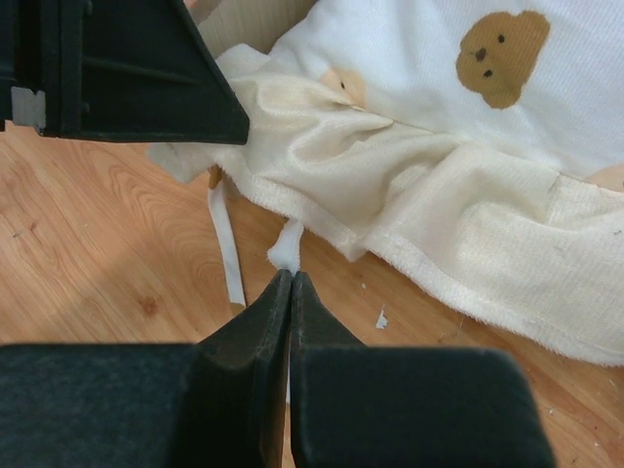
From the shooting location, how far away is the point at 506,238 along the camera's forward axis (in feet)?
0.516

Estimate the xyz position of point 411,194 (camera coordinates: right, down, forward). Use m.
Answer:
(0.043, -0.016, 0.160)

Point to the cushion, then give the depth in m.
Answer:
[439,88], 0.172 m

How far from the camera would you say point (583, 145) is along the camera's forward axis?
0.156 m

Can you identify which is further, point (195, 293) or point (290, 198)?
point (195, 293)

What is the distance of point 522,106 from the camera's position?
16.1 cm

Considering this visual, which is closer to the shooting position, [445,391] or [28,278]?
[445,391]

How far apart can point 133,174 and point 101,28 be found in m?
0.229

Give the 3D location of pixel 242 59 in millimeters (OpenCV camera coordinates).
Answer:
(-33, -85, 188)

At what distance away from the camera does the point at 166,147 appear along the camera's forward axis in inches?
7.05

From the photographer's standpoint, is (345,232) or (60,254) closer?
(345,232)

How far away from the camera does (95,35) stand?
0.118 metres

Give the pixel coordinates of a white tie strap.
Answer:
(290,249)

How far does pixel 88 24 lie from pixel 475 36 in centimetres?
14.5

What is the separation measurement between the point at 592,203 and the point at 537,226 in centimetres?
2.7

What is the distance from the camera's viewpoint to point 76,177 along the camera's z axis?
0.332m

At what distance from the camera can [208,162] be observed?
179 mm

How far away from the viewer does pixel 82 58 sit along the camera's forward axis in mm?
109

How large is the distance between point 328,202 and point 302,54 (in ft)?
0.280
